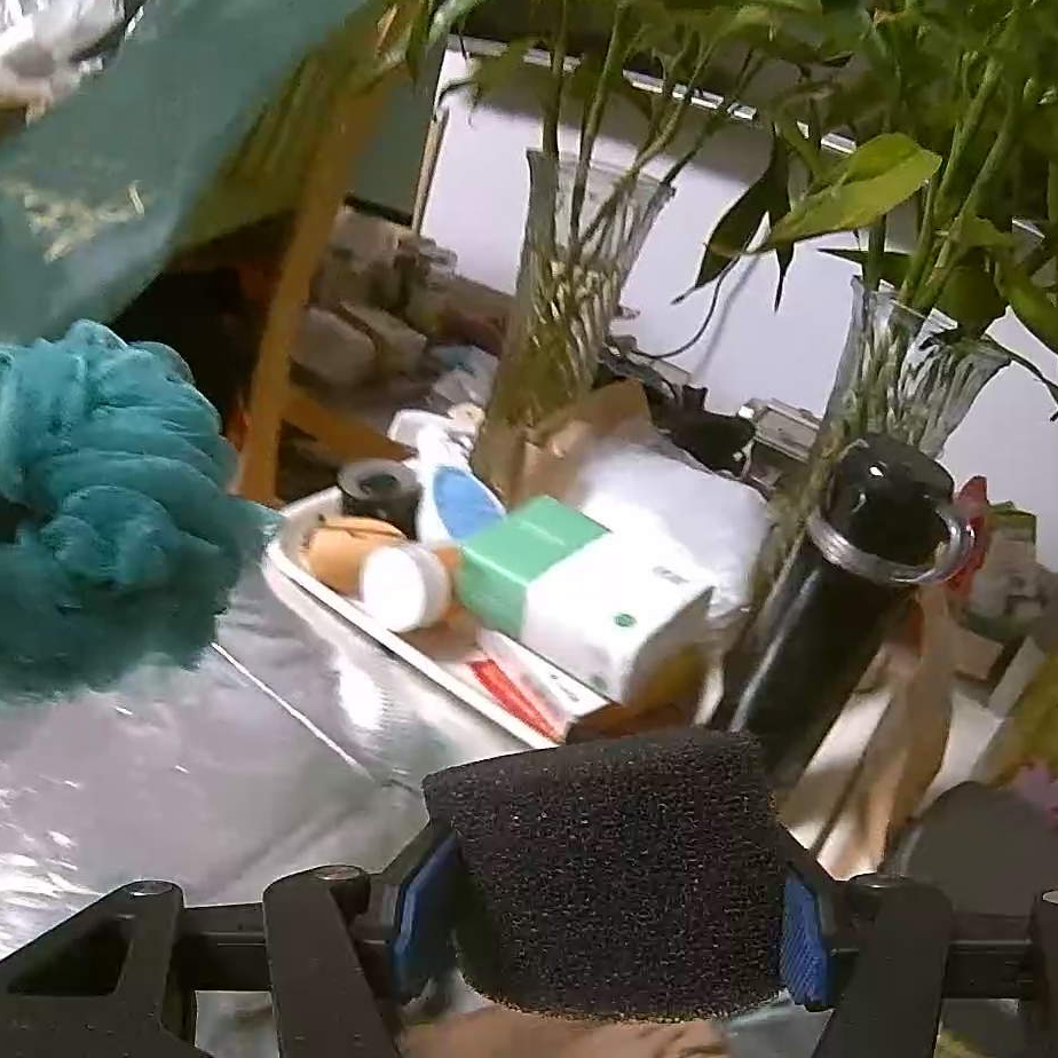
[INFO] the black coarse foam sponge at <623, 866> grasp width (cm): 4.8
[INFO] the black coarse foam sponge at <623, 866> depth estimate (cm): 12.4
